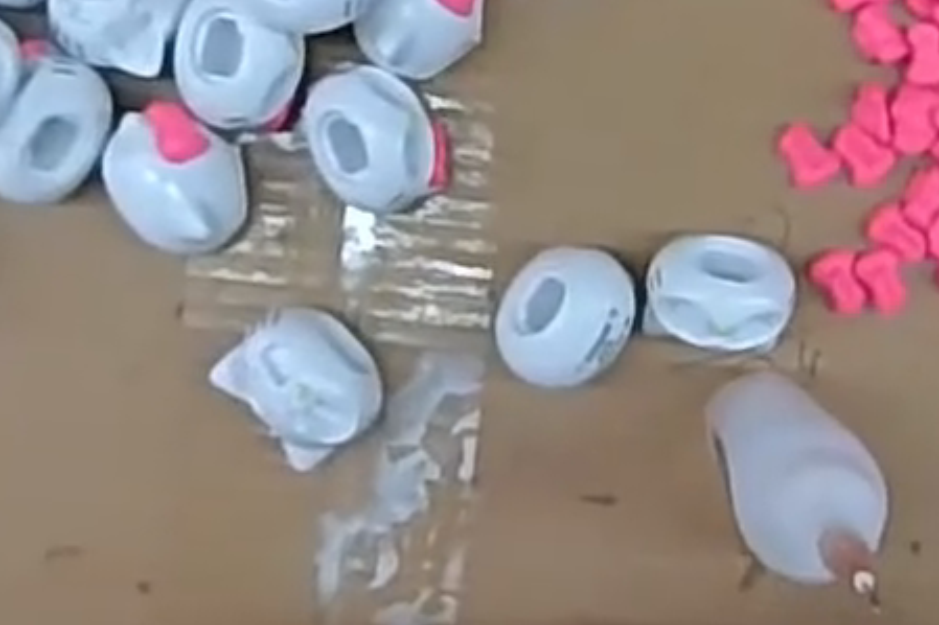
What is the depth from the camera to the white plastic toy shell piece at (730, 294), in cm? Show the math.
Edges: (645, 294), (797, 294)
Actual size parallel to the image plane ≈ 2.8 cm
Size in pixels = 797 - 645 = 152 px
Focal length ≈ 1490 px
Distance from the camera = focal length * actual size / size in pixels = 1490 * 2.8 / 152 = 27.4 cm
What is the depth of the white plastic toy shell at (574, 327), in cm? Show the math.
Edges: (493, 318), (636, 318)
Actual size parallel to the image plane ≈ 2.6 cm
Size in pixels = 636 - 493 = 143 px
Distance from the camera = focal length * actual size / size in pixels = 1490 * 2.6 / 143 = 27.1 cm
